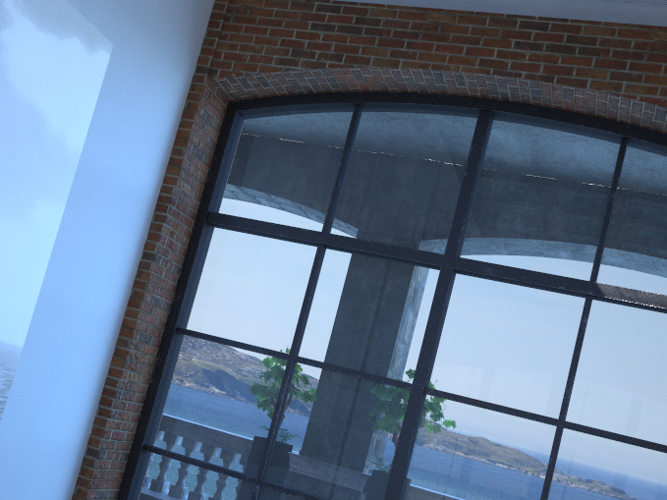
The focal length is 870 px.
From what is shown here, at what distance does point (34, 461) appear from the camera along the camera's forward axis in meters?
4.94

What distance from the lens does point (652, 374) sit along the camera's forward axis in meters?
5.14

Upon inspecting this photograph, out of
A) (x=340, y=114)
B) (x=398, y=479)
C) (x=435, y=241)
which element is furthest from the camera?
(x=340, y=114)

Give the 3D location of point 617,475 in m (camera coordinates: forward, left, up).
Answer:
(5.04, -1.62, -1.30)

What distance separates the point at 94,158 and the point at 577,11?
2.92 m

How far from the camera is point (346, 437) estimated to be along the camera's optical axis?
550 cm

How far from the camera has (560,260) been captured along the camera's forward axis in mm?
5443

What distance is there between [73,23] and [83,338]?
1845mm

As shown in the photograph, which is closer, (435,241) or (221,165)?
(435,241)

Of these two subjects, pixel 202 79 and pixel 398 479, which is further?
pixel 202 79

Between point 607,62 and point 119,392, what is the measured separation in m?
3.58

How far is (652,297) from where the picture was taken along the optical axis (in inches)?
204

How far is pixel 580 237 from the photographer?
5.45m

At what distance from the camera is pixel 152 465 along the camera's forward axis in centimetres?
580

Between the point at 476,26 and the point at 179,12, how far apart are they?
187 cm

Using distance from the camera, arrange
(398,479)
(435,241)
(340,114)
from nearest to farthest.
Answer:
(398,479), (435,241), (340,114)

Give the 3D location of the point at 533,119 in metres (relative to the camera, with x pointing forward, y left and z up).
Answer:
(5.67, -1.26, 0.82)

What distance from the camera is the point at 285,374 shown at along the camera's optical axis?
5674 mm

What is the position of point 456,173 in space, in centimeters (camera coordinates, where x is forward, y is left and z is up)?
(576, -79, 49)

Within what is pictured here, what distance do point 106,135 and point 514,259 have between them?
8.53 feet

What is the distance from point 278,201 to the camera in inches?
238

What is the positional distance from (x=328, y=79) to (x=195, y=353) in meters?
2.05

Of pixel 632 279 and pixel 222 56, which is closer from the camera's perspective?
pixel 632 279
